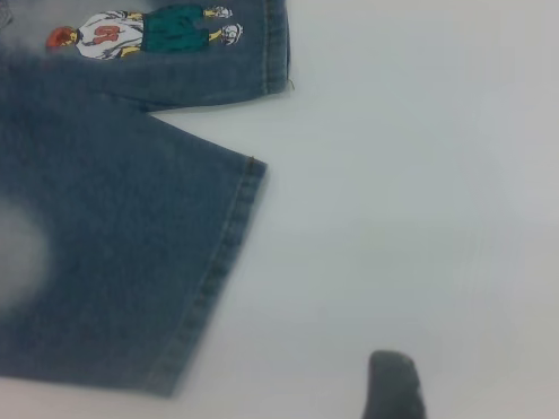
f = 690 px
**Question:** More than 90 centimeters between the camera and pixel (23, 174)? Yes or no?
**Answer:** No.

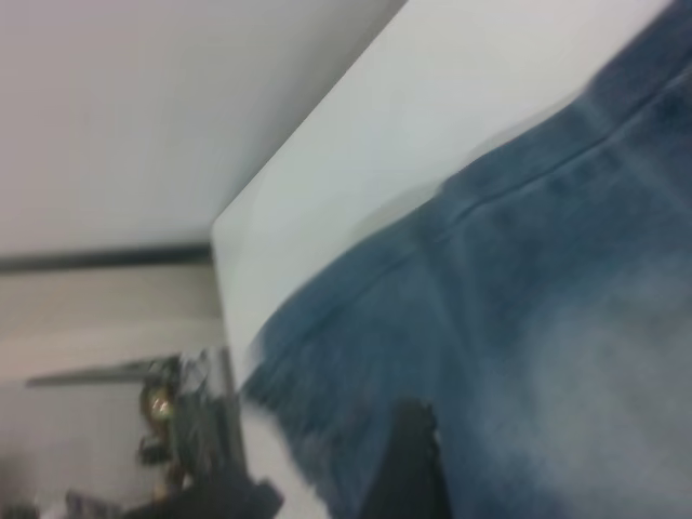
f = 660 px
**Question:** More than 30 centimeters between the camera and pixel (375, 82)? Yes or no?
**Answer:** Yes.

